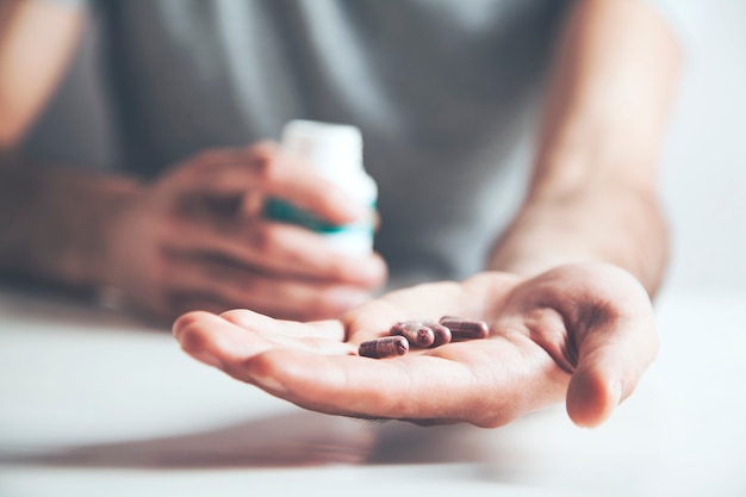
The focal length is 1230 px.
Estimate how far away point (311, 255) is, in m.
0.654
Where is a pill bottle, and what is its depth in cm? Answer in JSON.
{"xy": [336, 169], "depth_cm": 64.4}
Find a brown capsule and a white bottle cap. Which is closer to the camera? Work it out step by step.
Brown capsule: pixel (465, 328), depth ≈ 50.7 cm
White bottle cap: pixel (324, 146), depth ≈ 63.6 cm
Depths: 50.7 < 63.6
Answer: brown capsule
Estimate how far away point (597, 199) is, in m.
0.706
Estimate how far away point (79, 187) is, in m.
0.845
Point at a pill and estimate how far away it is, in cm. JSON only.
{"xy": [384, 347], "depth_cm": 47.9}
